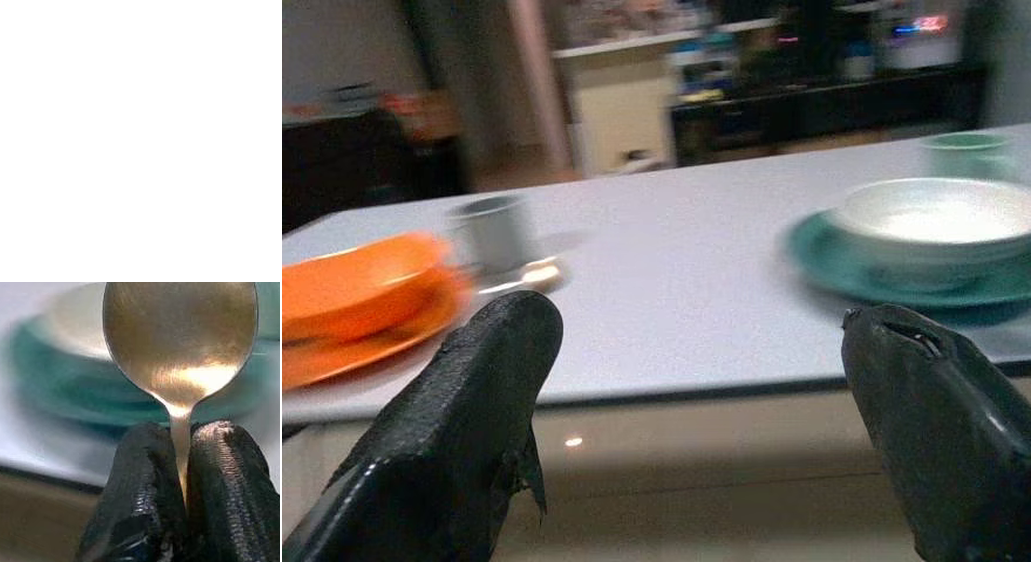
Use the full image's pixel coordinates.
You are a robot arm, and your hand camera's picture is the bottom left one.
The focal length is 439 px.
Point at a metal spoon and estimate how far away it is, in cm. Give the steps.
Position in the image: (179, 301)
Opposite edges: (102, 302), (240, 369)
Size in pixels = √((240 − 102)² + (369 − 302)²) = 153 px
Physical size ≈ 4.4 cm
Depth = focal length × physical size ÷ size in pixels = 439 × 4.4 ÷ 153 = 12.6 cm
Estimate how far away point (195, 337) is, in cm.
11.7
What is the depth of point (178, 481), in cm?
7.3
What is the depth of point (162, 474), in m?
0.070
